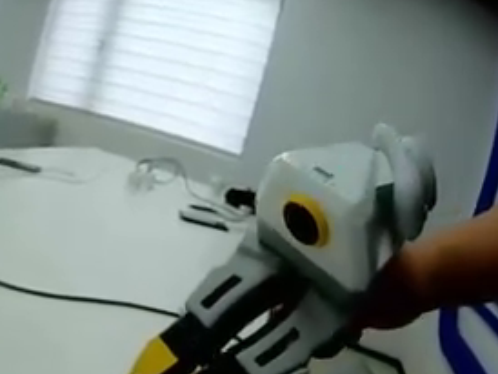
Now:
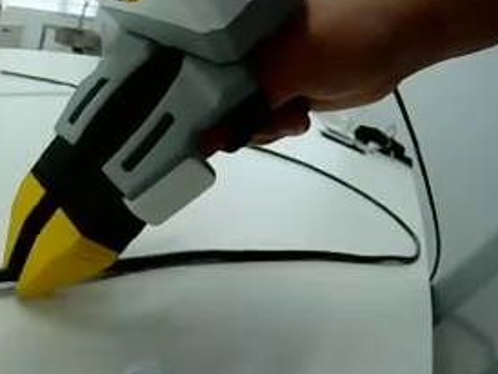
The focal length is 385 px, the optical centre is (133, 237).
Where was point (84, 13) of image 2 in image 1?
out of view
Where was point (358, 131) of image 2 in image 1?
[229, 195]
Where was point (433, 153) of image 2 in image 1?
hidden
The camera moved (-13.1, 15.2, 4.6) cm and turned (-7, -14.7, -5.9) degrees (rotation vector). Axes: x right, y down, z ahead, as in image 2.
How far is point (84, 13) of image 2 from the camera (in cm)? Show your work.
Same point in image 1: out of view, so can't triangulate
Depth ≈ 333.0 cm
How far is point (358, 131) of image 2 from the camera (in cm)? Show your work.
Same point in image 1: (229, 195)
Lens distortion: too large to triangulate
Depth ≈ 147.6 cm
